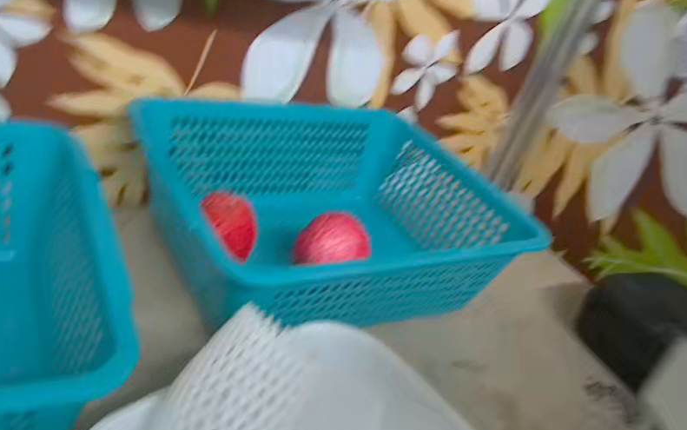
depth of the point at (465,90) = 821 millimeters
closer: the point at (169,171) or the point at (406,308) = The point at (169,171)
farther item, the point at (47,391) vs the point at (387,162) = The point at (387,162)
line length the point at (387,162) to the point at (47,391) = 527 millimeters
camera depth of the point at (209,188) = 614 millimeters
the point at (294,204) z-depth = 682 millimeters
